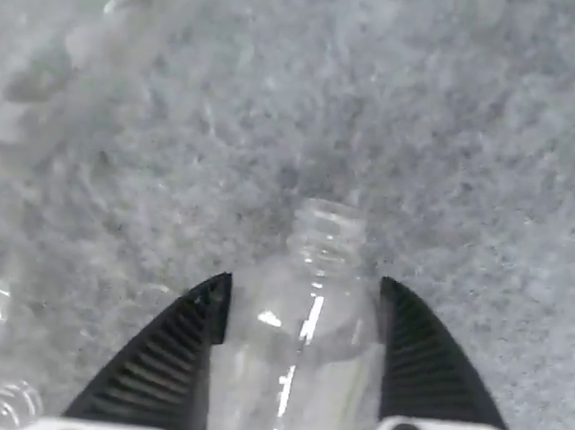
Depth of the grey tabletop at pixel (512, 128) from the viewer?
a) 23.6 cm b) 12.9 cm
b
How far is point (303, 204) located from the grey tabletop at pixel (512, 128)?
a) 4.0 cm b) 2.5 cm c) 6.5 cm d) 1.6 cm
c
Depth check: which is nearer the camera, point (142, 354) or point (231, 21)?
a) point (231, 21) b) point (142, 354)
b
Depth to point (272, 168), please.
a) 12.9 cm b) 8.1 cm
a
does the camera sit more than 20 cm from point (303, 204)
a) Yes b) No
b
